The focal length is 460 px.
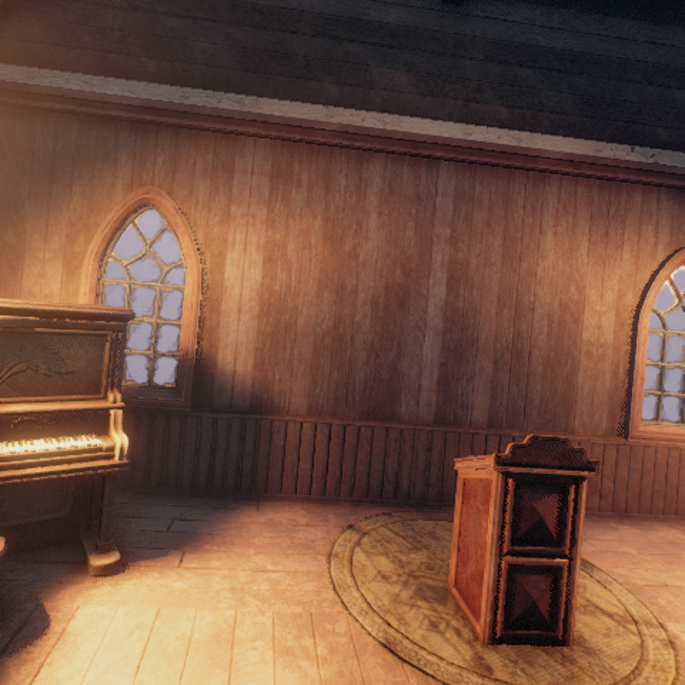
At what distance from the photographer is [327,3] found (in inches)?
182

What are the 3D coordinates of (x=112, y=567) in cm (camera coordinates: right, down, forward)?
(-164, 158, 327)

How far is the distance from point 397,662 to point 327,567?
97 centimetres

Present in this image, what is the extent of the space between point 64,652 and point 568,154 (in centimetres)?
606

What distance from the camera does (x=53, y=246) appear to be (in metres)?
4.34

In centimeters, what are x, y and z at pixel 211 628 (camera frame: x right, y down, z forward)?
(-82, 174, 291)

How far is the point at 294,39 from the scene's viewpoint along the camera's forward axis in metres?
4.59

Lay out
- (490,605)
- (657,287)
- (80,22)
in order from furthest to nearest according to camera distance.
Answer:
(657,287) > (80,22) > (490,605)

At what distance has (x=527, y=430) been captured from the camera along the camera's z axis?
5353mm

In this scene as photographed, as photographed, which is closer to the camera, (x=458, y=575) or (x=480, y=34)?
(x=458, y=575)

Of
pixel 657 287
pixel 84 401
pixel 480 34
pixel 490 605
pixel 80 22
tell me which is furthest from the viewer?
pixel 657 287

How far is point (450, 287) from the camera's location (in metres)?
5.07

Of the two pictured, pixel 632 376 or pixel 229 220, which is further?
pixel 632 376

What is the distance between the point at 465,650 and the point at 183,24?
231 inches

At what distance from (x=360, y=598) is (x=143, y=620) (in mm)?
1440

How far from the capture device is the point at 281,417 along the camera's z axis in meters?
4.84

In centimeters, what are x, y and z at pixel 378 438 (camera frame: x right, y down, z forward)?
(37, 100, 503)

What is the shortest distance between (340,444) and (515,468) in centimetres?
226

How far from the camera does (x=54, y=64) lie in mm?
4215

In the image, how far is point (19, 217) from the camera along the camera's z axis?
4.25 m

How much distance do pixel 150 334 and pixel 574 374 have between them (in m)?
6.08

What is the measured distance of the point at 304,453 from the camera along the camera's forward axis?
16.1ft

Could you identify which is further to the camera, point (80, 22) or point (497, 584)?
point (80, 22)
